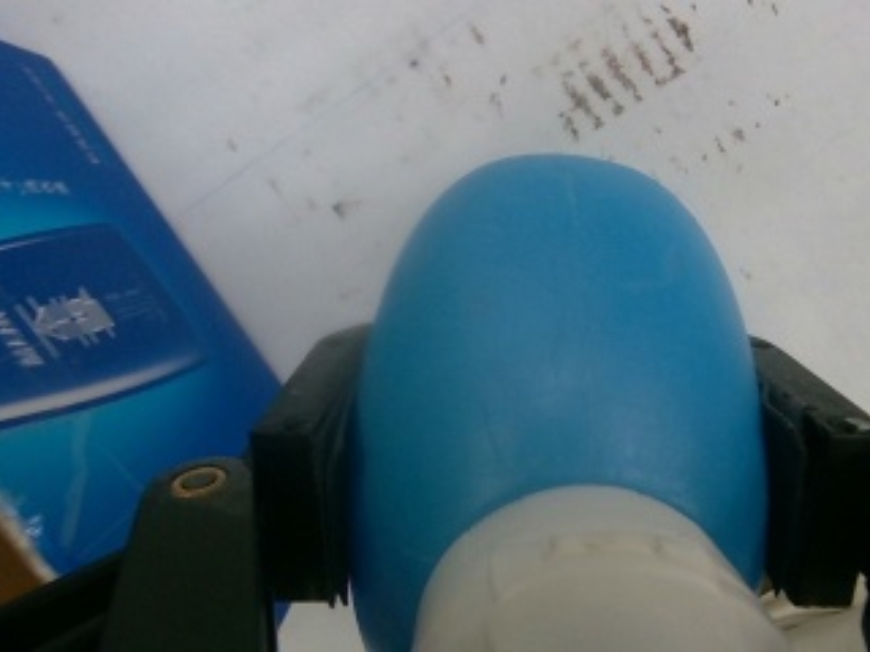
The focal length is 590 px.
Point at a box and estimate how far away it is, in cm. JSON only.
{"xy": [85, 373], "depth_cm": 18.2}
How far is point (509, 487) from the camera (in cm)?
6.9
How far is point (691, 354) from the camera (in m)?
0.080
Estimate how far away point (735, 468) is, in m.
0.078
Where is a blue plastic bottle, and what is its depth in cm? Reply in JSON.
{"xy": [558, 373], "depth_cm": 7.4}
